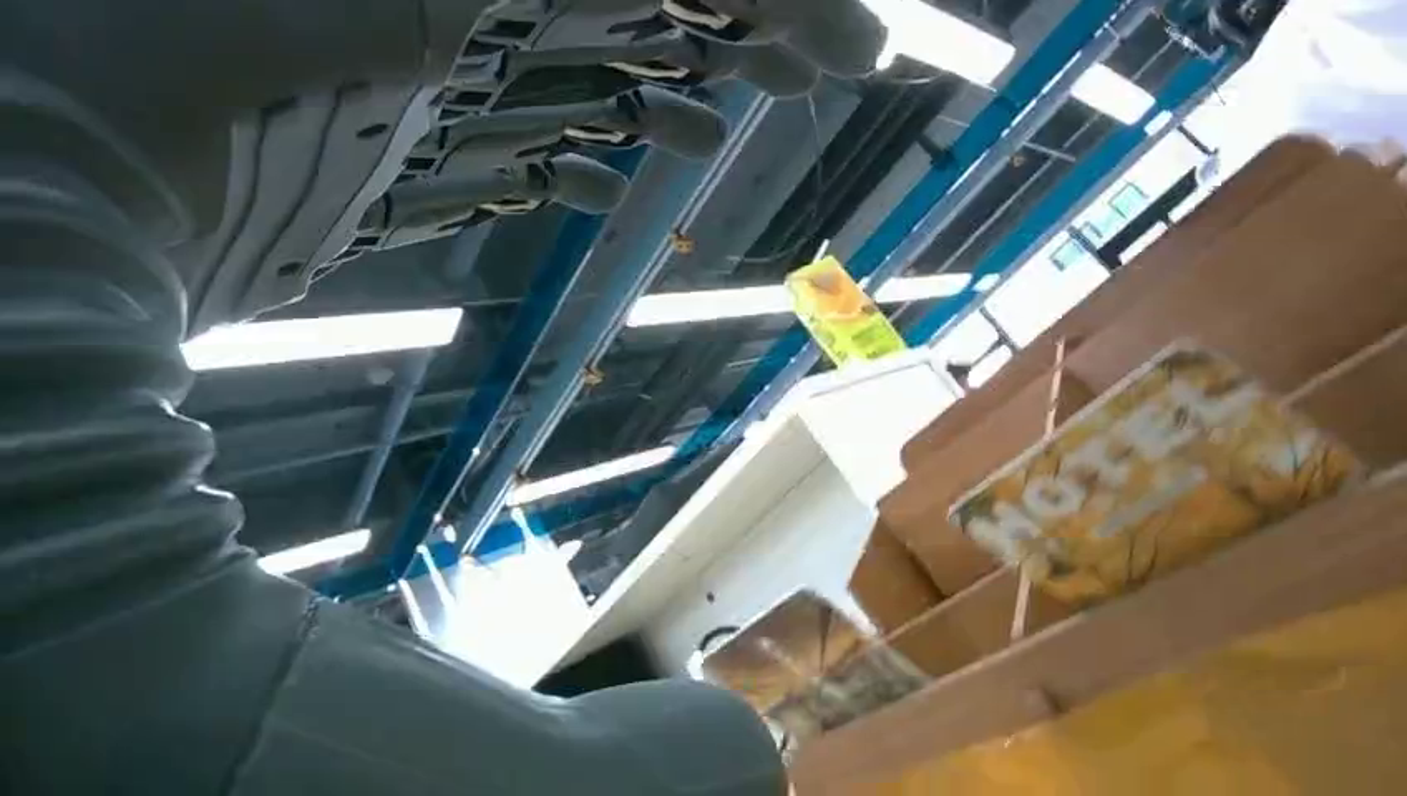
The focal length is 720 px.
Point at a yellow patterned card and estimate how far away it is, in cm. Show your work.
Location: (1185, 460)
Endpoints: (1032, 576), (1278, 402)
Apparent span = sqrt((1278 - 1032)^2 + (576 - 402)^2) = 301 px
Physical span: about 5.3 cm
Depth = focal length * physical span / apparent span = 720 * 5.3 / 301 = 12.7 cm
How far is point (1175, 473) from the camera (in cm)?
12.2
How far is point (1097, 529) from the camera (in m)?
0.133
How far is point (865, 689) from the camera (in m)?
0.191
